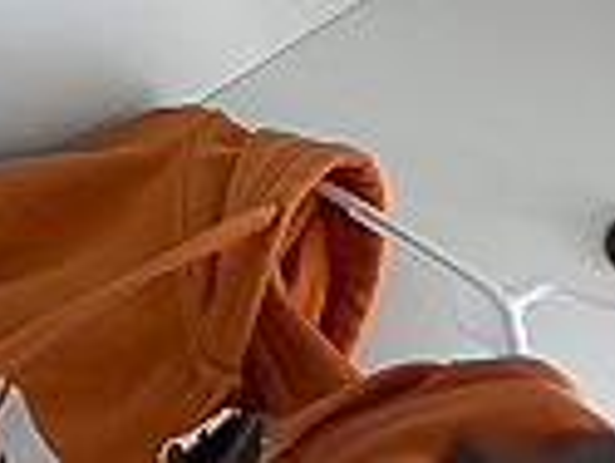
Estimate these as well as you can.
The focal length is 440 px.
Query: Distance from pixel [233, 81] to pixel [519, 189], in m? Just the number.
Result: 0.210
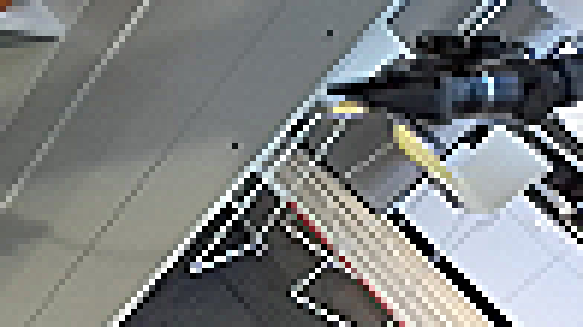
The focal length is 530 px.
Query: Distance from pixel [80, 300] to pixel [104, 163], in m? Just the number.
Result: 0.231
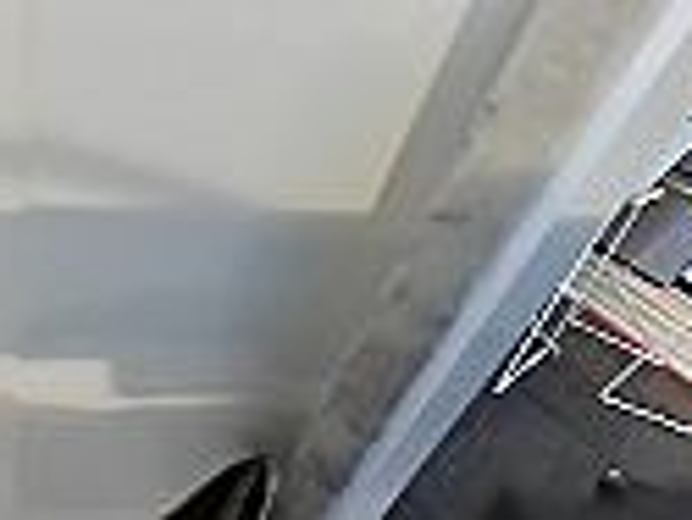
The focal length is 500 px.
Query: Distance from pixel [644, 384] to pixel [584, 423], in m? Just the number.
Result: 0.620
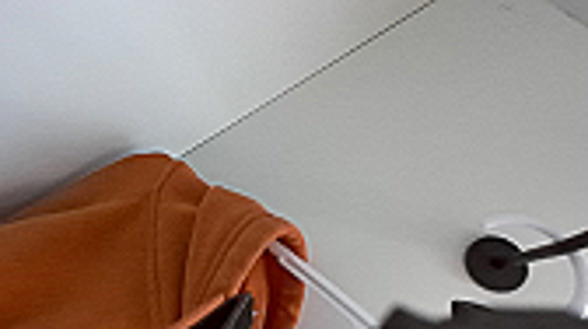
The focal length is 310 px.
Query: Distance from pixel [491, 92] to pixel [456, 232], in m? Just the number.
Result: 0.147
